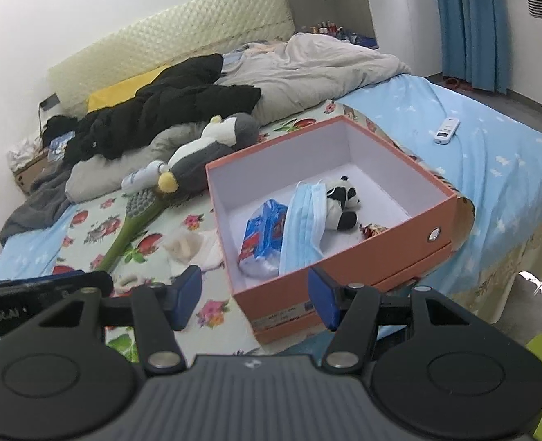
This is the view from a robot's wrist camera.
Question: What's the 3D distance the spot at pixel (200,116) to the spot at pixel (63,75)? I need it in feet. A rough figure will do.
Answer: 5 feet

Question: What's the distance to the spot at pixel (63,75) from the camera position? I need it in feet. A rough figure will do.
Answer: 5 feet

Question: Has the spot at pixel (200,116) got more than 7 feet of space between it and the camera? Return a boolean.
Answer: false

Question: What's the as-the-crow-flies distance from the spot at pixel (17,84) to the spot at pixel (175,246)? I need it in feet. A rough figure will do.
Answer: 7 feet

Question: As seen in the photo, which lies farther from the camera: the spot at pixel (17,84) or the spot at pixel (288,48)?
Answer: the spot at pixel (17,84)

